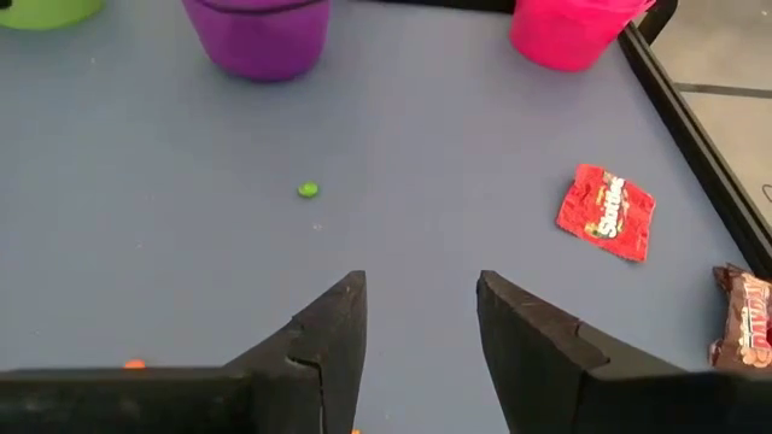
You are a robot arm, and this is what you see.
the red candy located at (607, 210) width	2.8 inches
farther from camera (the red candy located at (607, 210) vs the brown candy bar located at (741, 351))	the red candy
